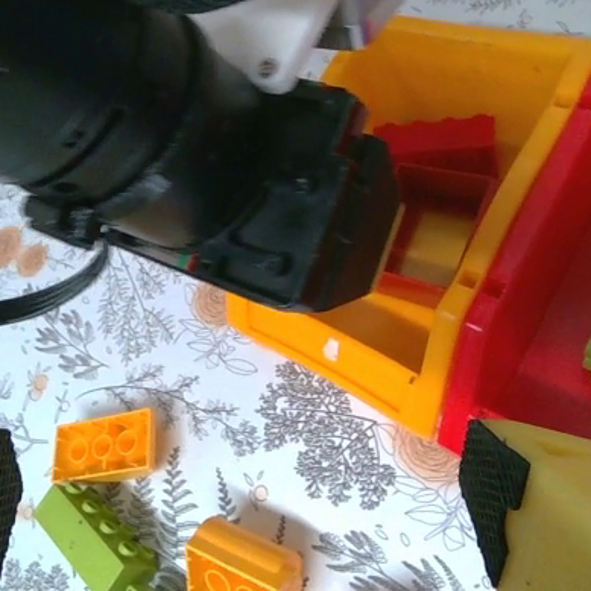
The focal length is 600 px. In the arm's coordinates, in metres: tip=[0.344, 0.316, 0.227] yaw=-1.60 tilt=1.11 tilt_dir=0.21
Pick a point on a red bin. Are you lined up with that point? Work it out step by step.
Red bin: pixel (532, 318)
Where the gripper would land if lowered vertically: (449, 565)
Offset right in the image ≈ 0.058 m
Offset up in the image ≈ 0.090 m
Image right, in the arm's axes = (cos(yaw), sin(yaw)) = (cos(-1.60), sin(-1.60)) = (-0.029, -1.000)
Image up, in the arm's axes = (-sin(yaw), cos(yaw)) = (1.000, -0.029)
Move = offset right × image right + offset up × image up = 0.058 × (-0.029, -1.000) + 0.090 × (1.000, -0.029) = (0.088, -0.061) m
Goal = tip + move = (0.344, 0.316) + (0.088, -0.061) = (0.432, 0.255) m
Distance to move = √(0.088² + (-0.061)²) = 0.107 m
Lined up (within 0.02 m)? 0.107 ≥ 0.02, so no
